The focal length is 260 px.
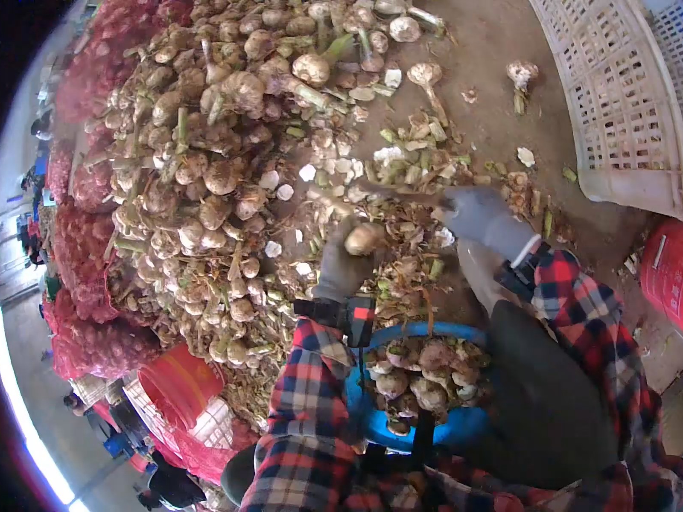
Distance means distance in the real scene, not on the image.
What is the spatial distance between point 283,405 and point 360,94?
50.3cm

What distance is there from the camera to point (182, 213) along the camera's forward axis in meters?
0.412

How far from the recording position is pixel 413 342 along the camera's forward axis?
40.0 centimetres

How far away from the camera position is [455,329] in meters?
0.356

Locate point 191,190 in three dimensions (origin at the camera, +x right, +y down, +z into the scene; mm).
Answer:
(-266, -111, 393)

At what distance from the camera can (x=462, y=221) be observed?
30.3 centimetres

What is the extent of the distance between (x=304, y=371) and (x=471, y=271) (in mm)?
303

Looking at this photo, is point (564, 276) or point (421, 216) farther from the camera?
point (421, 216)

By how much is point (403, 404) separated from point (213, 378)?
0.604 m

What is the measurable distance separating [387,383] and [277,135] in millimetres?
537

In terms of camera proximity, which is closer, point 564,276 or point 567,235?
point 564,276

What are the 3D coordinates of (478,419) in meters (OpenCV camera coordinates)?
(0.266, 0.338, 0.406)

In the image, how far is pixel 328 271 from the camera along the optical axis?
1.196ft

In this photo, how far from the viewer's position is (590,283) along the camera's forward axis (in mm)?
190

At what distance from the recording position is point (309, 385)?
29.6 centimetres

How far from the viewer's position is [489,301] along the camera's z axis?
0.364m

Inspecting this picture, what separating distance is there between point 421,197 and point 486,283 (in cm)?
18.3

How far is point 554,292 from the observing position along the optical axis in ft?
0.708

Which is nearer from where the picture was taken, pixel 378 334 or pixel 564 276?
pixel 564 276

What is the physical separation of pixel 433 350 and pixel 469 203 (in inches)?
9.08

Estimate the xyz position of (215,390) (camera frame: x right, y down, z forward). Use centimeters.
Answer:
(-44.5, 44.8, 73.3)
